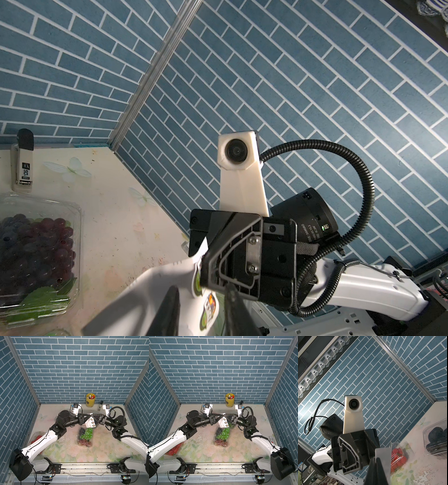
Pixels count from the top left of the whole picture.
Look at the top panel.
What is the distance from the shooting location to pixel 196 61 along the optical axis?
0.670m

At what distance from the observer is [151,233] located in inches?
21.86

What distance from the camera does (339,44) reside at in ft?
1.928

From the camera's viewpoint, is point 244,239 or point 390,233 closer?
point 244,239

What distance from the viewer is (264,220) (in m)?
0.167

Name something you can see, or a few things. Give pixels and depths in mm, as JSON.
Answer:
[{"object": "purple-grape punnet", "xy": [20, 256], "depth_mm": 238}]

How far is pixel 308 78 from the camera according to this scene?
61.0cm

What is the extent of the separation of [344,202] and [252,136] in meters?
0.588

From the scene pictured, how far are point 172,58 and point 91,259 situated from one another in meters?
0.647

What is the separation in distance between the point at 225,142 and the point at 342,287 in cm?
27.7

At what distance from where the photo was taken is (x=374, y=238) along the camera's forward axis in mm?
617

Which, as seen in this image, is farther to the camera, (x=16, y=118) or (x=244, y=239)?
(x=16, y=118)

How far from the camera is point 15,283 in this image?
216mm

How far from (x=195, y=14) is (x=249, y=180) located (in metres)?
0.699

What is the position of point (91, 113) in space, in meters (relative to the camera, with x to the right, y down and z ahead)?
(-0.444, -0.168, 0.590)

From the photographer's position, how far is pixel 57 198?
410mm

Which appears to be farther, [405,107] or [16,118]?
[405,107]

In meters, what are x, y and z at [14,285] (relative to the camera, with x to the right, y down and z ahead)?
(-0.285, 0.149, 0.214)
